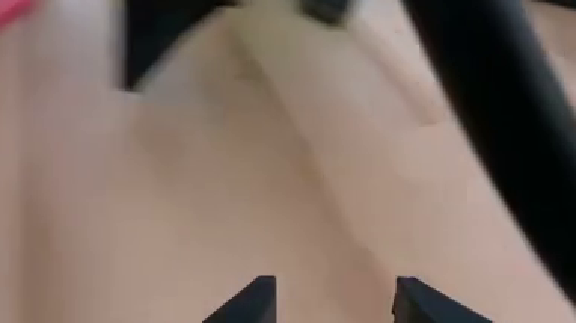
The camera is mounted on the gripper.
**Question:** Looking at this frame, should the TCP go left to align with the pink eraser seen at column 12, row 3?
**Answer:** Yes

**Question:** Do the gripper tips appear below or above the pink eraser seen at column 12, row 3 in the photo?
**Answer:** Below

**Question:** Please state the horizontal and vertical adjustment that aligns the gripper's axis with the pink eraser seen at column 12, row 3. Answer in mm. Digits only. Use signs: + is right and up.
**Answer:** [-207, 72]

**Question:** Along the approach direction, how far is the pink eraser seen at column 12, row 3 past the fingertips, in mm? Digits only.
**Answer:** 271

